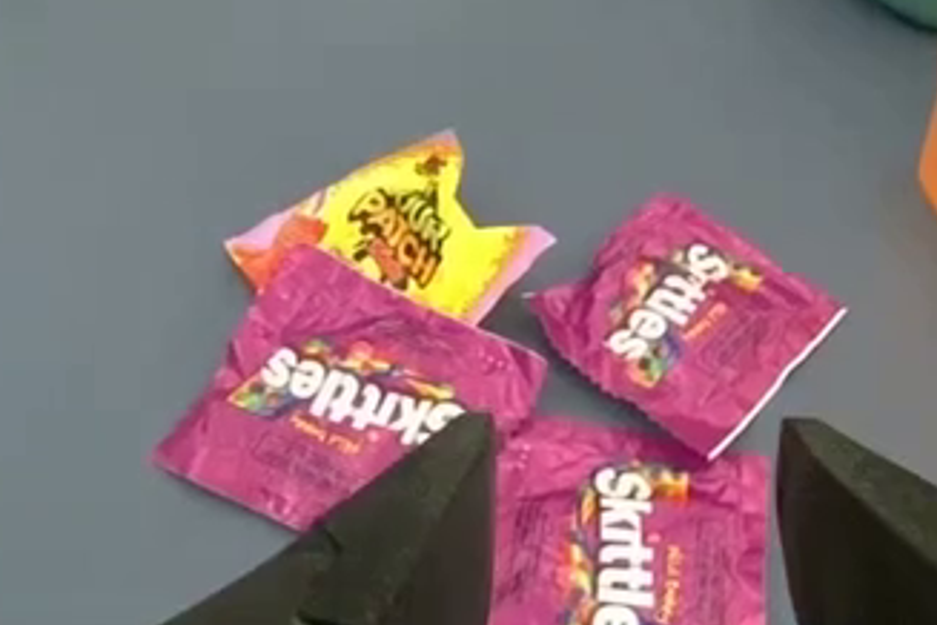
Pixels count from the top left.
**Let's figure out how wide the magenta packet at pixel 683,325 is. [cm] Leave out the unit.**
6.5

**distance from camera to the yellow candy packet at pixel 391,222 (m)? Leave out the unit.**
0.276

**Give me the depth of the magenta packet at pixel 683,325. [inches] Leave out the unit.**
10.7

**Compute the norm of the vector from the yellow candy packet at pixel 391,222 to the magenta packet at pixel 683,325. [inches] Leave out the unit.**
3.6

